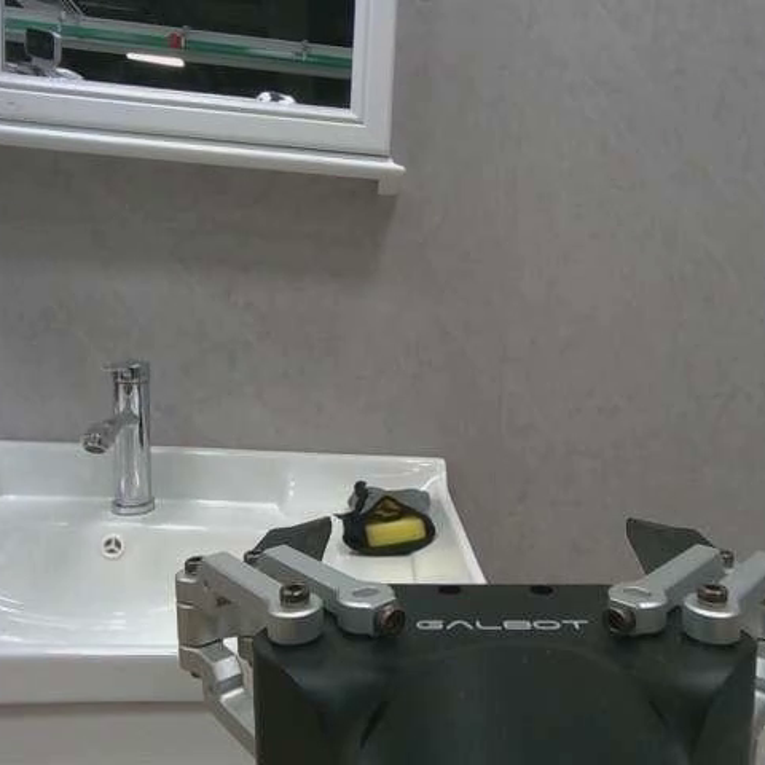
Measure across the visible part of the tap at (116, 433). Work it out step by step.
Actual span: about 18.6 cm
Opposite edges: (114, 364), (119, 514)
Span in pixels = sqrt((119 - 114)^2 + (514 - 364)^2) = 150 px
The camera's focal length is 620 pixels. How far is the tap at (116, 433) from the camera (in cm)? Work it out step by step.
Distance from the camera = focal length * actual span / span in pixels = 620 * 18.6 / 150 = 76.9 cm
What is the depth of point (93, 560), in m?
0.71
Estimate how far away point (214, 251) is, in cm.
81.1
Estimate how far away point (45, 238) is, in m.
0.78
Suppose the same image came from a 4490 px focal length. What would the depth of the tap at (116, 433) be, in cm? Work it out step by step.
Distance from the camera = focal length * actual span / span in pixels = 4490 * 18.6 / 150 = 556.8 cm
